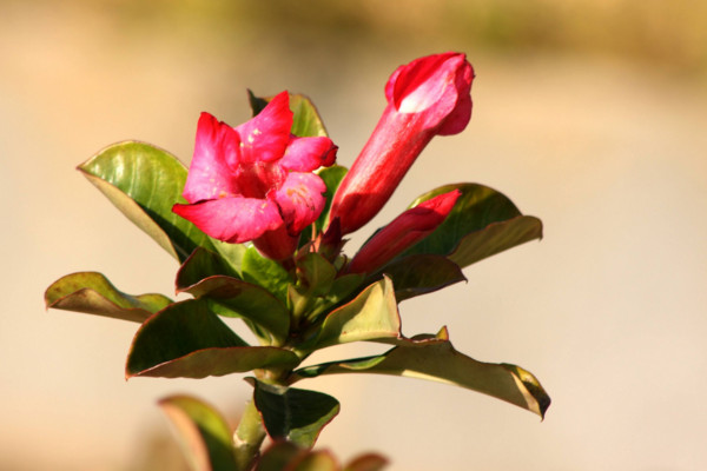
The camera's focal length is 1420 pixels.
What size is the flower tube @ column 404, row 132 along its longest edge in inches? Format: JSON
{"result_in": 2.0}
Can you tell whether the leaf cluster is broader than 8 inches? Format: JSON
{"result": false}
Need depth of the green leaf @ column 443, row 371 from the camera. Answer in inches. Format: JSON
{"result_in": 13.0}
